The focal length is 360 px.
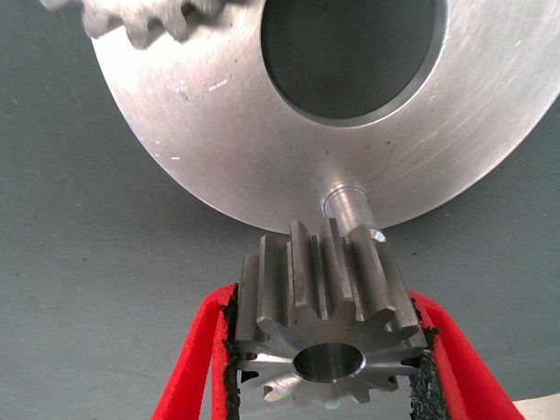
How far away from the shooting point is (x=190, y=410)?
0.06 m

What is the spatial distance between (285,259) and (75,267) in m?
0.10

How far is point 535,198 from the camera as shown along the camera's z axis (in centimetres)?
13.9

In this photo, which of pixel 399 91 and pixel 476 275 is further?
pixel 476 275

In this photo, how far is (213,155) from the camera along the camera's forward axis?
0.370 ft

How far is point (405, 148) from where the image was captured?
0.382ft

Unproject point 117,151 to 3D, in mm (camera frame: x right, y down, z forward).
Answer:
(-52, -19, 113)

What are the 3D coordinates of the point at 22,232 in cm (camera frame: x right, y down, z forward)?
(-9.4, 0.8, 12.9)

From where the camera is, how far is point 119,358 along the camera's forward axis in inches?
6.94

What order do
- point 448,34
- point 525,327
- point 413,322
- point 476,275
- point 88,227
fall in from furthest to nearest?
1. point 525,327
2. point 476,275
3. point 88,227
4. point 448,34
5. point 413,322

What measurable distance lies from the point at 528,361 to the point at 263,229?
0.634 feet

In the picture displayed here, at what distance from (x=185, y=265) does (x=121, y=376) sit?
90 millimetres

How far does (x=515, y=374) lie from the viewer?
0.22 m

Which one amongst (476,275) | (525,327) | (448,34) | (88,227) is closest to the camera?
(448,34)

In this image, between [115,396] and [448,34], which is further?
[115,396]

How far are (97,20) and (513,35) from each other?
106 mm

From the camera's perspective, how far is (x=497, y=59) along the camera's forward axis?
0.10m

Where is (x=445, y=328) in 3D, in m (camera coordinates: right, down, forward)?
(0.036, 0.026, 0.075)

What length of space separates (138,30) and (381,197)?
92 millimetres

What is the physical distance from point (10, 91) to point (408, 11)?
115 millimetres

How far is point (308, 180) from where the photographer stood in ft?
0.39

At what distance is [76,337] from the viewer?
6.50 inches

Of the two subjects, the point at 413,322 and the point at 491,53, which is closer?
the point at 413,322
